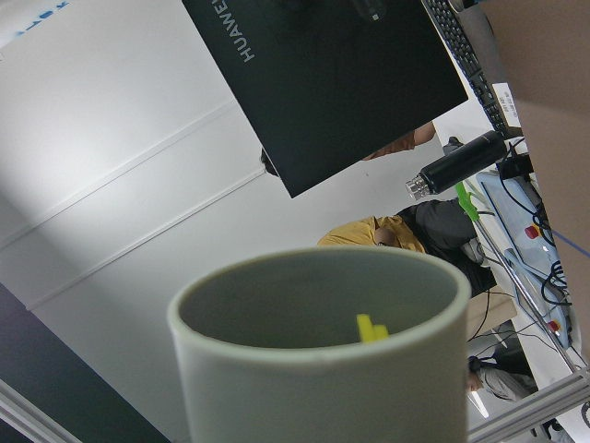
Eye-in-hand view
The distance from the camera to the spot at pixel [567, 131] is 0.5 m.
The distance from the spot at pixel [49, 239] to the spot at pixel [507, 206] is 2.5 m.
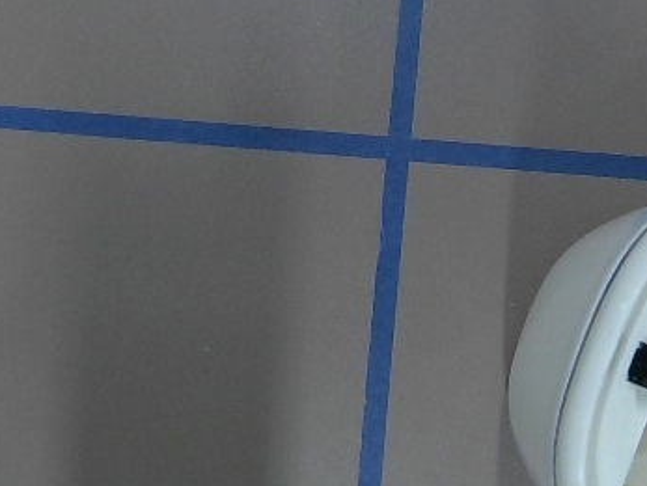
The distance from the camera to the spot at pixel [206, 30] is 0.4 m.
